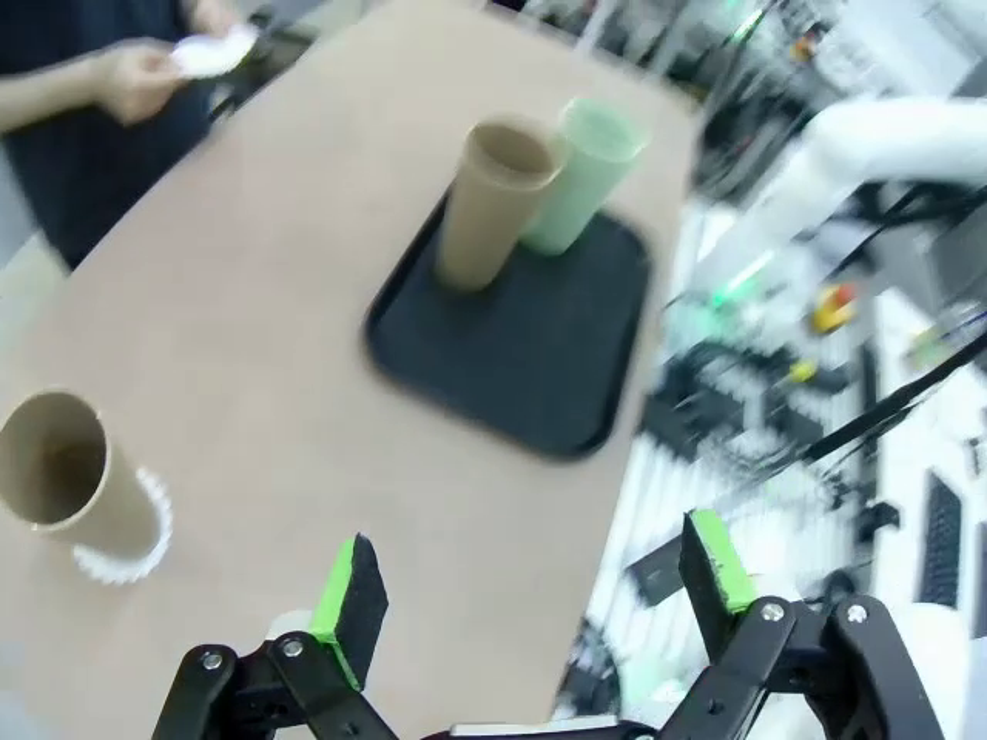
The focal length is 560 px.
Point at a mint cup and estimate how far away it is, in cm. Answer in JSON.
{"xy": [597, 124], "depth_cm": 54.7}
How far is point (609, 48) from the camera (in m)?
2.269
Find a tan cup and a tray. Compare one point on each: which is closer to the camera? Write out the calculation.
Tan cup: pixel (488, 232), depth: about 49.4 cm
Tray: pixel (526, 355), depth: about 56.2 cm
Compare the depths: 49.4 < 56.2
Closer: tan cup
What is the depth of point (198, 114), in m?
0.707
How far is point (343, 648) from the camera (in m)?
0.099
